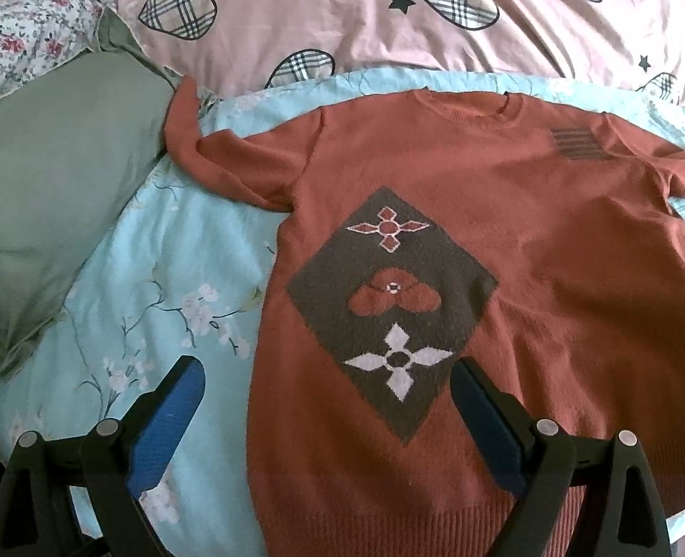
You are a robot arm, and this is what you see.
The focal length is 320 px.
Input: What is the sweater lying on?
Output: A light blue floral sheet
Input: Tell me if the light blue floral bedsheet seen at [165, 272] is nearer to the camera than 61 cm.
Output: Yep.
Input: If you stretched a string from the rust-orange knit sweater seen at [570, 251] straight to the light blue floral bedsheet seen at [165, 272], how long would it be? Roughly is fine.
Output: 41 cm.
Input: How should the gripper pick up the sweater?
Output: Pinch a fold of the fabric gently and lift slowly so the knit doesn't stretch or snag.
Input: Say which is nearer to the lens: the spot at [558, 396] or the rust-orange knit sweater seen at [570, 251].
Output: The spot at [558, 396].
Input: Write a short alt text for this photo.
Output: A gripper's jaws reach toward a patterned sweater laid out among colorful bedding.
